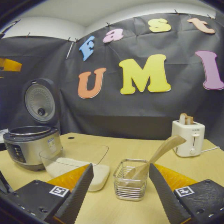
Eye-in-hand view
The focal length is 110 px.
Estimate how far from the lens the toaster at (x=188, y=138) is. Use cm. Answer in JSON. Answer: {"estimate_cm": 37.8}
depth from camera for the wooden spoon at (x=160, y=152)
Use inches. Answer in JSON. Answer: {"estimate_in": 7.3}
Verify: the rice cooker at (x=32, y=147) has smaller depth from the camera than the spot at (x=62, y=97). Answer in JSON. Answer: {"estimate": true}
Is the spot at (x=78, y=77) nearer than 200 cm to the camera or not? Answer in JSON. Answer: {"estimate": true}
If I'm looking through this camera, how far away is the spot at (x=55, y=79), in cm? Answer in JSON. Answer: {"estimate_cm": 123.6}
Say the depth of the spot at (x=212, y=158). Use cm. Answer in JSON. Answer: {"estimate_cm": 29.4}
